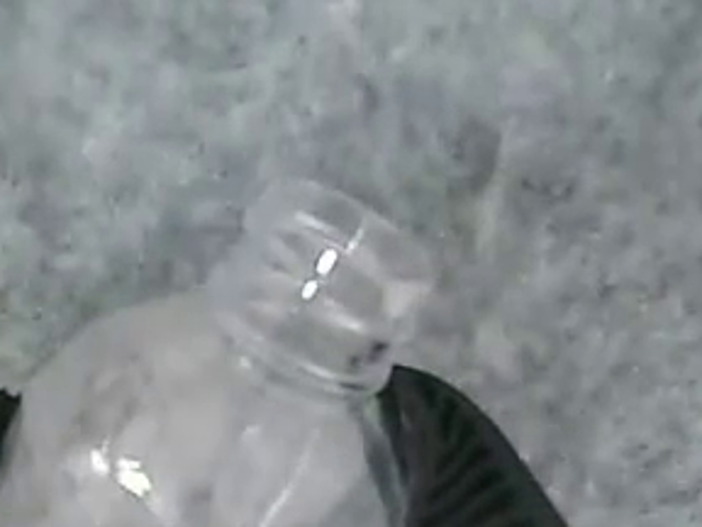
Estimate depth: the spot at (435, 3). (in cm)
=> ~12.6 cm.
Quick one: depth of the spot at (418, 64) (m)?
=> ~0.128 m.
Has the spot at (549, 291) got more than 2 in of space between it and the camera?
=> Yes.
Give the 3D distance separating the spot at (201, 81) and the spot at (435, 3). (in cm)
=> ~2.8 cm.
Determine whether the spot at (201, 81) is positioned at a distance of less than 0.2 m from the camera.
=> Yes.
